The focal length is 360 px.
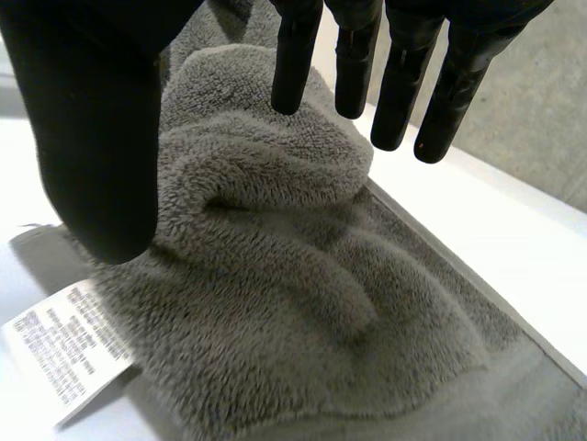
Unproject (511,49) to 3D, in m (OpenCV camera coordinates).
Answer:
(0.388, -0.306, 0.640)

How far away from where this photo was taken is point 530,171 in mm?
639

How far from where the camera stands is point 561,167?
603 mm

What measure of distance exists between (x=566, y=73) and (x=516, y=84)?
0.071 m

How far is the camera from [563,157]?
59.9 cm

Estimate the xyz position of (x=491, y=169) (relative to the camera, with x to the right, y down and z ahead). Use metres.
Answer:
(0.364, -0.094, 0.663)

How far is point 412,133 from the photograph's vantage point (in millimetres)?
714

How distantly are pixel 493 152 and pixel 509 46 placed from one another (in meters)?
0.188

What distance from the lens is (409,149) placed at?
591mm

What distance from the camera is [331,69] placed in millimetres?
884

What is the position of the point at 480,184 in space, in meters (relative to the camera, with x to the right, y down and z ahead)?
(0.284, -0.055, 0.548)

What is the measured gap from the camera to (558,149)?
0.603 meters

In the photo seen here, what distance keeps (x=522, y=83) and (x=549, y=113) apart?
7.3 cm

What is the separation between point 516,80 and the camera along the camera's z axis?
0.638 meters

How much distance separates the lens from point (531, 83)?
0.623 m
